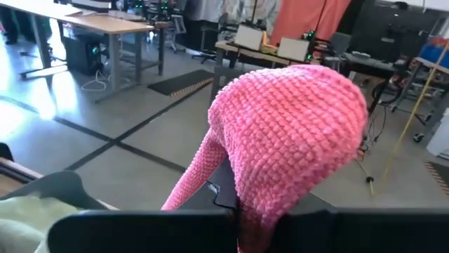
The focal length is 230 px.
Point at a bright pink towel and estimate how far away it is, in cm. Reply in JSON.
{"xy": [287, 112], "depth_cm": 6.7}
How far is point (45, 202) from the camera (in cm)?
46.9
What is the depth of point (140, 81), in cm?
350.8
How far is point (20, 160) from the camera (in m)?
1.780
